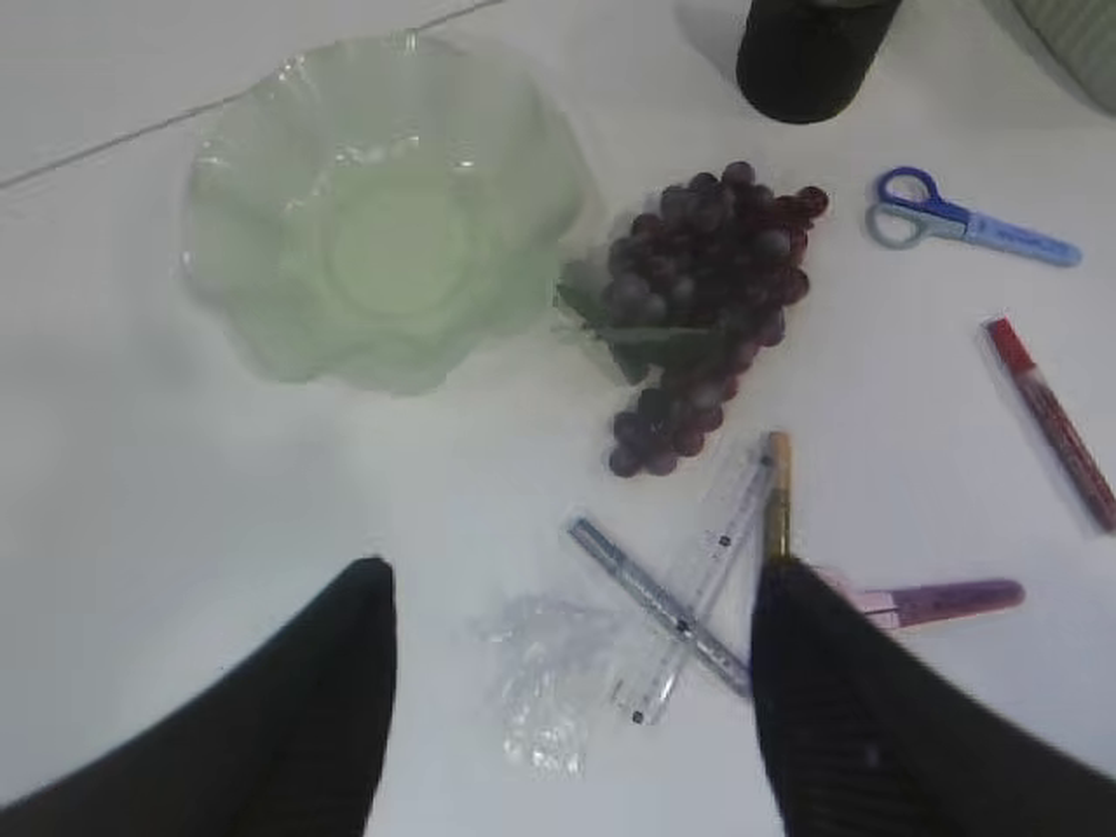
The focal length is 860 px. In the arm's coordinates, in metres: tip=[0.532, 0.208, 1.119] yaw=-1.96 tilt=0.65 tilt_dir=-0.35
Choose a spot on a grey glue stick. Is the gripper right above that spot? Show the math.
Grey glue stick: pixel (656, 602)
Going straight down, the gripper lands at: (583, 634)
Gap right in the image ≈ 0.038 m
Gap up in the image ≈ 0.017 m
Image right, in the arm's axes = (cos(yaw), sin(yaw)) = (cos(-1.96), sin(-1.96)) = (-0.379, -0.925)
Image up, in the arm's axes = (-sin(yaw), cos(yaw)) = (0.925, -0.379)
Move = gap right · image right + gap up · image up = 0.038 · (-0.379, -0.925) + 0.017 · (0.925, -0.379) = (0.001, -0.042) m
Target = tip + move = (0.532, 0.208) + (0.001, -0.042) = (0.533, 0.166) m
Distance to move = √(0.001² + (-0.042)²) = 0.042 m
Lined up (within 0.02 m)? 0.042 ≥ 0.02, so no
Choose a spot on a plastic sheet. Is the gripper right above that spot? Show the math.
Plastic sheet: pixel (557, 679)
Going straight down, the gripper lands at: (583, 634)
Gap right in the image ≈ -0.013 m
Gap up in the image ≈ -0.023 m
Image right, in the arm's axes = (cos(yaw), sin(yaw)) = (cos(-1.96), sin(-1.96)) = (-0.379, -0.925)
Image up, in the arm's axes = (-sin(yaw), cos(yaw)) = (0.925, -0.379)
Move = gap right · image right + gap up · image up = -0.013 · (-0.379, -0.925) + (-0.023) · (0.925, -0.379) = (-0.016, 0.021) m
Target = tip + move = (0.532, 0.208) + (-0.016, 0.021) = (0.516, 0.229) m
Distance to move = √((-0.016)² + 0.021²) = 0.026 m
Lined up (within 0.02 m)? 0.026 ≥ 0.02, so no
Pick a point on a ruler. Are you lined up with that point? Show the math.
Ruler: pixel (698, 586)
Going straight down, the gripper lands at: (583, 634)
Gap right in the image ≈ 0.062 m
Gap up in the image ≈ 0.025 m
Image right, in the arm's axes = (cos(yaw), sin(yaw)) = (cos(-1.96), sin(-1.96)) = (-0.379, -0.925)
Image up, in the arm's axes = (-sin(yaw), cos(yaw)) = (0.925, -0.379)
Move = gap right · image right + gap up · image up = 0.062 · (-0.379, -0.925) + 0.025 · (0.925, -0.379) = (0.000, -0.067) m
Target = tip + move = (0.532, 0.208) + (0.000, -0.067) = (0.532, 0.141) m
Distance to move = √(0.000² + (-0.067)²) = 0.067 m
Lined up (within 0.02 m)? 0.067 ≥ 0.02, so no
